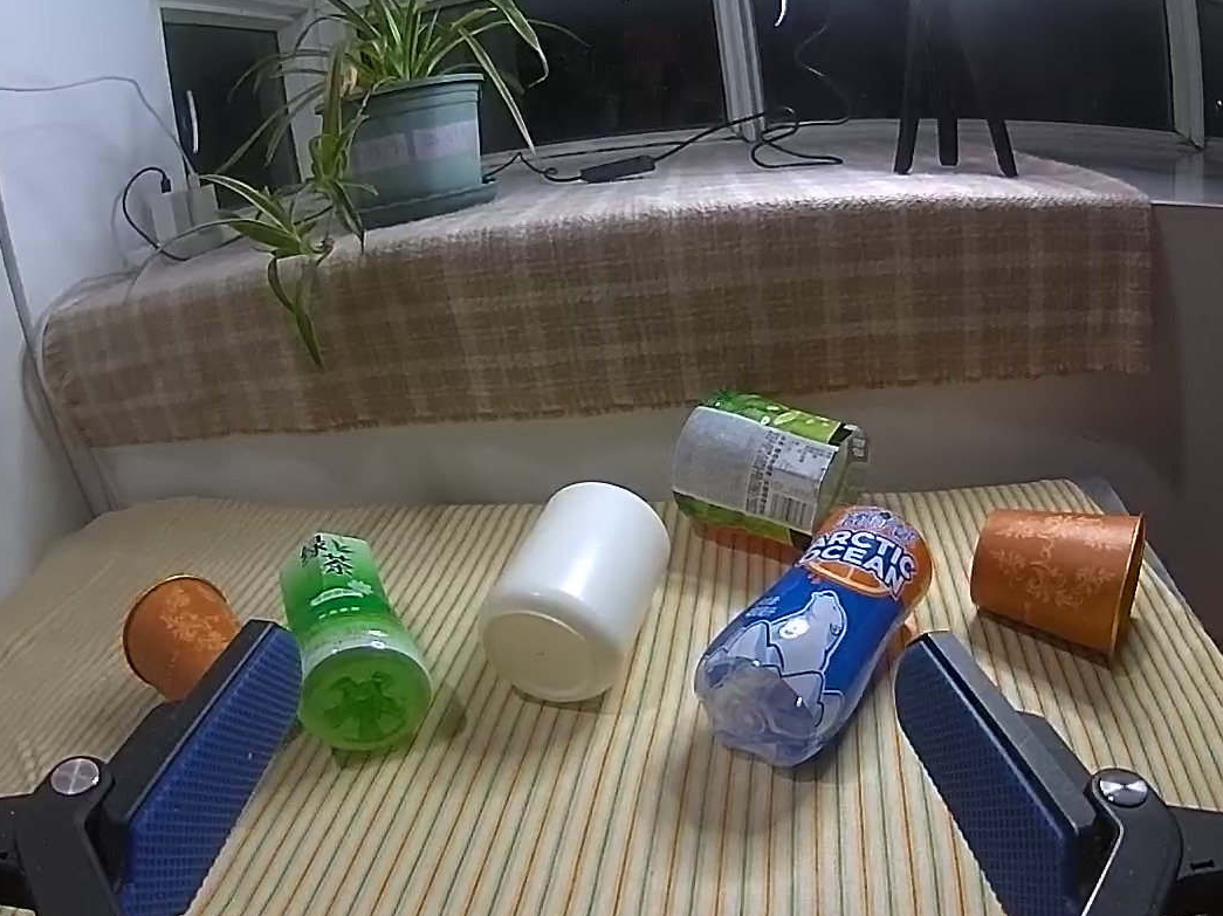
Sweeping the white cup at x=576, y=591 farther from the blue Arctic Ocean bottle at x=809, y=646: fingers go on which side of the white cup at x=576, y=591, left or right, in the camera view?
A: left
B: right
B
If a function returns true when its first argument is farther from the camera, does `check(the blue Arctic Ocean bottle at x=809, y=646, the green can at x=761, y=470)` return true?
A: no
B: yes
A
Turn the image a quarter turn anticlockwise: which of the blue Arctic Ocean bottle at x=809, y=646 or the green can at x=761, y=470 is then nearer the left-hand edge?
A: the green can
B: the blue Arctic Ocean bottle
A
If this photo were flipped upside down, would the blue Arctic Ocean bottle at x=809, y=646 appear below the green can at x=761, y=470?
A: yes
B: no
B
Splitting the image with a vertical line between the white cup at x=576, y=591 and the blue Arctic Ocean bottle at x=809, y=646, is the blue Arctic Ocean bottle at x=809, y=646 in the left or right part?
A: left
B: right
B
